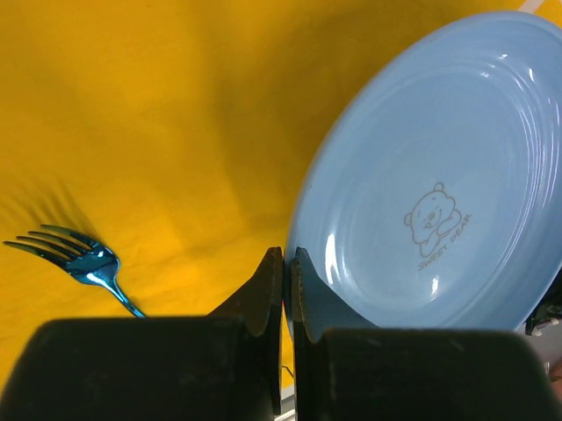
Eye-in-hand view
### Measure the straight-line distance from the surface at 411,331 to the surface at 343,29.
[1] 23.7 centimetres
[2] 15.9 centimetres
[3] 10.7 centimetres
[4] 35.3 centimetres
2

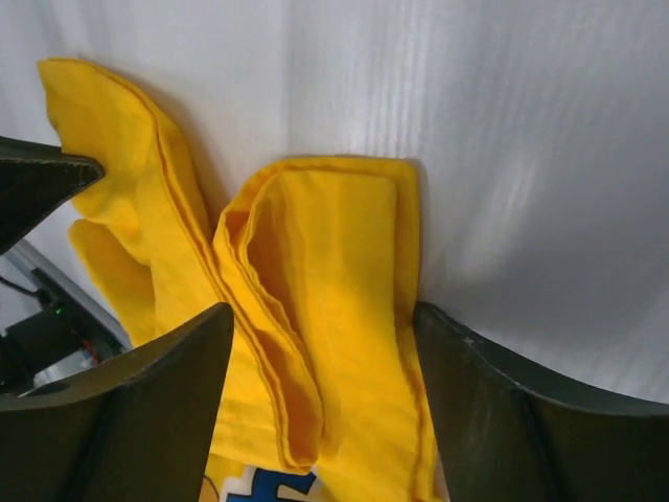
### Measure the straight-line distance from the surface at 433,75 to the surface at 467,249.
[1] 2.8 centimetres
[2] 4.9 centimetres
2

